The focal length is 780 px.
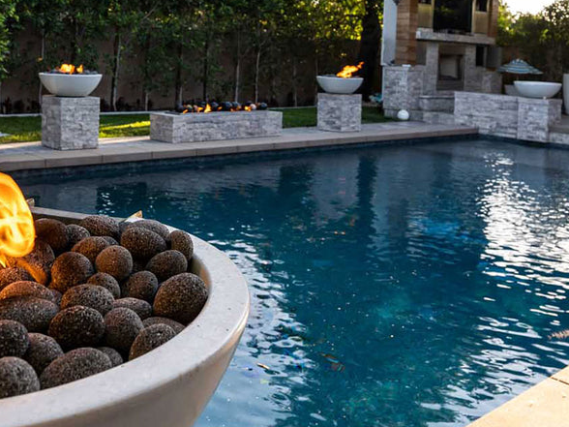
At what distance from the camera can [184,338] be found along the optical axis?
5.23 ft

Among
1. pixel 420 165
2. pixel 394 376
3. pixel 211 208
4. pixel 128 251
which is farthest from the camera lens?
pixel 420 165

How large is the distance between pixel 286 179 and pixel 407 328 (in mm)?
4531

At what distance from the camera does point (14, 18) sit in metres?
10.9

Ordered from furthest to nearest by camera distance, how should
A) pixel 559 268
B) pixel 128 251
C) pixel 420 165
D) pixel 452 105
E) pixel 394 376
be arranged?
pixel 452 105
pixel 420 165
pixel 559 268
pixel 394 376
pixel 128 251

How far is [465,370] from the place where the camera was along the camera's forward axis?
3.49m

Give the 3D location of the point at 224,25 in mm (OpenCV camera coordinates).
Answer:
(-1162, -3619, 14946)

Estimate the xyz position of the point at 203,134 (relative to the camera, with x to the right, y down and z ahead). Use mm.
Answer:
(-1070, -1042, 10161)

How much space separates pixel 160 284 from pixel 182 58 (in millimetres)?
12939

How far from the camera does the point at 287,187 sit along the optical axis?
25.9ft

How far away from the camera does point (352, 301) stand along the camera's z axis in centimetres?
437

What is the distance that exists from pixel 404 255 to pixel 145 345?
389cm

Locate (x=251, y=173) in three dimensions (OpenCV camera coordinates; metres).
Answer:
(-0.38, -0.44, 8.66)

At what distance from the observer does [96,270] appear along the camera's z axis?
2.16 m

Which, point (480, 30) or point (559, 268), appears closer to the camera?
point (559, 268)

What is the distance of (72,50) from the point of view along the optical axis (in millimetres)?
12812

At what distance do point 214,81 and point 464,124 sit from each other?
482 centimetres

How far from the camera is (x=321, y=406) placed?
10.2ft

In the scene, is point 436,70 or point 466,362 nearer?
point 466,362

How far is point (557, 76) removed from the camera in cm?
1581

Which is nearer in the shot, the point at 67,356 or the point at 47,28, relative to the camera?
the point at 67,356

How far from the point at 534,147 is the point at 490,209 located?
5.59m

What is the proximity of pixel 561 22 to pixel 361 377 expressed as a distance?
13.8 metres
